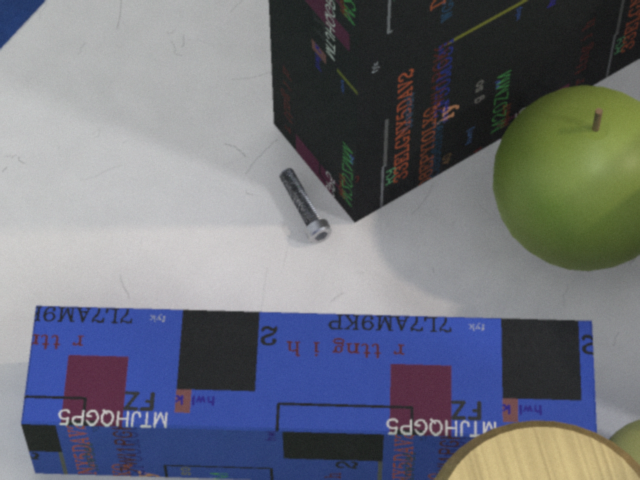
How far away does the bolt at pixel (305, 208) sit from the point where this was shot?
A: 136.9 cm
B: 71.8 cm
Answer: B: 71.8 cm
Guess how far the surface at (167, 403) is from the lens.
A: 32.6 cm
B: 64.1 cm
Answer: B: 64.1 cm
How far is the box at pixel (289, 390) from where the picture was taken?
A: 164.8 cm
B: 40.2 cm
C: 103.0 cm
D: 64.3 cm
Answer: D: 64.3 cm
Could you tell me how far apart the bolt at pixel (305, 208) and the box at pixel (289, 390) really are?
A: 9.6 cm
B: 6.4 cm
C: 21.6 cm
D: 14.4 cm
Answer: A: 9.6 cm
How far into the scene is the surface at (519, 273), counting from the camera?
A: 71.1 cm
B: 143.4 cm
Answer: A: 71.1 cm
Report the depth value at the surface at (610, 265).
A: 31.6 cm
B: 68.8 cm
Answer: B: 68.8 cm
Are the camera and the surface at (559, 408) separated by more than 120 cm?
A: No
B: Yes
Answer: A: No
